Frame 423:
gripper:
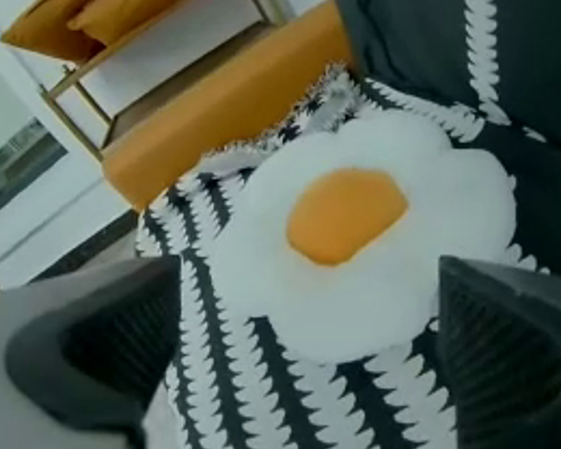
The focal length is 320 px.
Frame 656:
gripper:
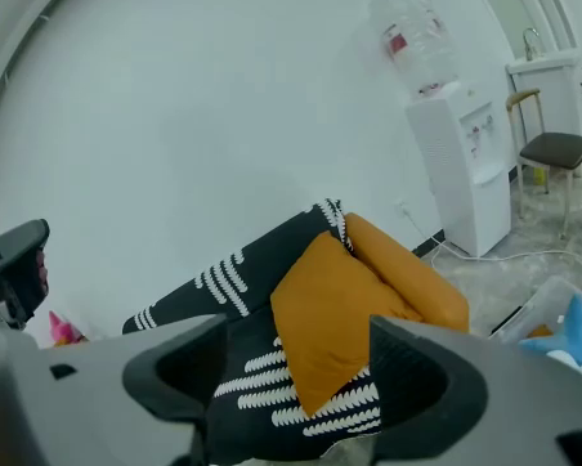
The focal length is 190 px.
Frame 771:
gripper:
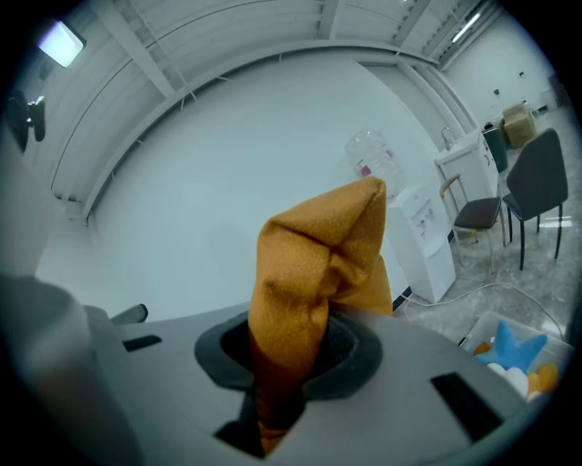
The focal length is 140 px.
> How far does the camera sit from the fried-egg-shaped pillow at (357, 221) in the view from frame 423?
303mm
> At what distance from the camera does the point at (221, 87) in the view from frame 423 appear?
505mm
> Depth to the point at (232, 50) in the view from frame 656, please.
607mm
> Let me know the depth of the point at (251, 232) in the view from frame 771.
883mm
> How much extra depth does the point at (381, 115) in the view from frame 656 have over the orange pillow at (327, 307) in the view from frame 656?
251mm
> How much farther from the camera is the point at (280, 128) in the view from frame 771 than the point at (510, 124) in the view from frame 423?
558mm
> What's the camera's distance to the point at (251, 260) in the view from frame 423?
364mm
